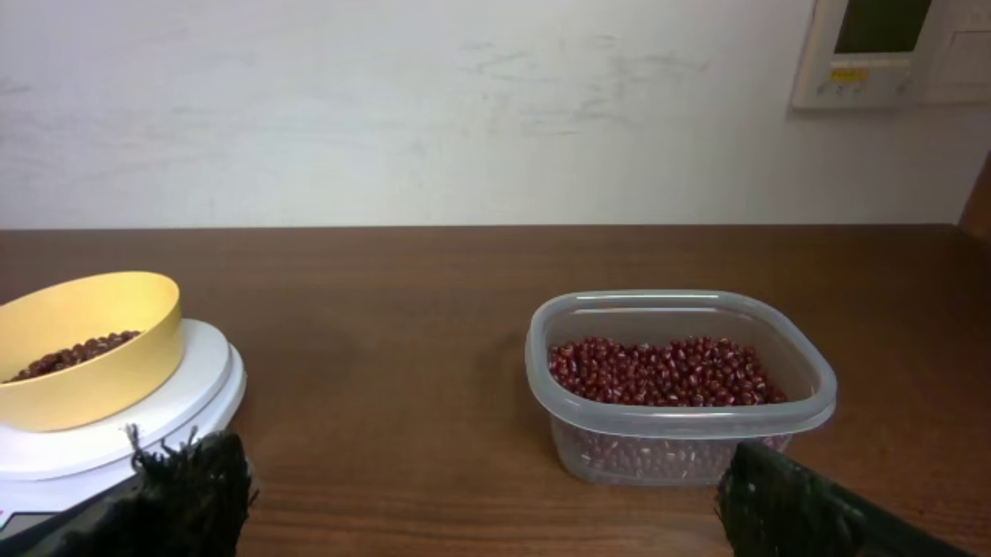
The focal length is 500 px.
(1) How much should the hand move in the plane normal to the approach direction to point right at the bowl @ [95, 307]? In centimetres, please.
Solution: left 28.0 centimetres and down 9.3 centimetres
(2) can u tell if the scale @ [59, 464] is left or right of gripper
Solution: left
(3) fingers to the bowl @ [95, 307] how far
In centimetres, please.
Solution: 37.7 centimetres
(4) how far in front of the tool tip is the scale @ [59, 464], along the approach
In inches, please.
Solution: 5.1 inches
